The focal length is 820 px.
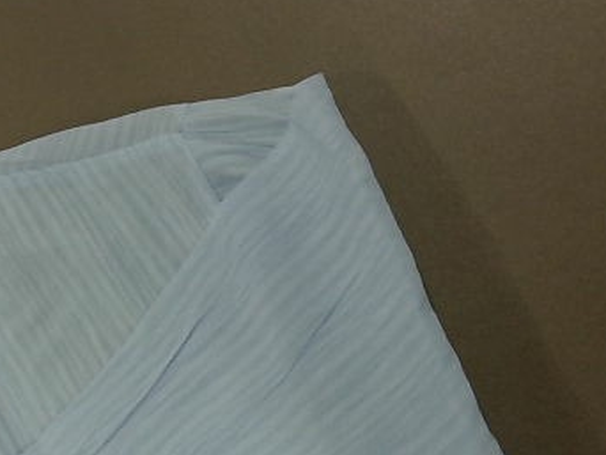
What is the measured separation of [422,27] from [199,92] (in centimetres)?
7.9

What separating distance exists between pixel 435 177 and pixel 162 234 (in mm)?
95

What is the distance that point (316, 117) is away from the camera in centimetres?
25.9

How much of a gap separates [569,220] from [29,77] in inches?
7.89

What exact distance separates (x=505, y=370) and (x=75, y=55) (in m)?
0.189

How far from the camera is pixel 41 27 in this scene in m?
0.309

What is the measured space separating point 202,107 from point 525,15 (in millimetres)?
108

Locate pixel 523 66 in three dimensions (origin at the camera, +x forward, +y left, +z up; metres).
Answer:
(0.257, -0.067, 0.049)

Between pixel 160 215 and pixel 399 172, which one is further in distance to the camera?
pixel 160 215

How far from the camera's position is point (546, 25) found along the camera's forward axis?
256 millimetres

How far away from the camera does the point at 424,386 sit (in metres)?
0.240

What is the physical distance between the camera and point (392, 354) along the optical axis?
0.246m

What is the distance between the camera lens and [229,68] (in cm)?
28.5

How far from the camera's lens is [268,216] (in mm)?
267

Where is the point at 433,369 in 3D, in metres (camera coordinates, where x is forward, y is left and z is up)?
(0.239, -0.037, -0.041)

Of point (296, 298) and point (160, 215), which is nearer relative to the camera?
point (296, 298)

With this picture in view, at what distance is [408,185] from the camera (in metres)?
0.263

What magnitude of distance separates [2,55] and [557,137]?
20.5cm

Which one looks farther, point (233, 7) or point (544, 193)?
point (233, 7)

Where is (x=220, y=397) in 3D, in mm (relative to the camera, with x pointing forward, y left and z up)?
(271, 27, -57)

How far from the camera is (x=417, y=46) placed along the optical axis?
0.875 ft
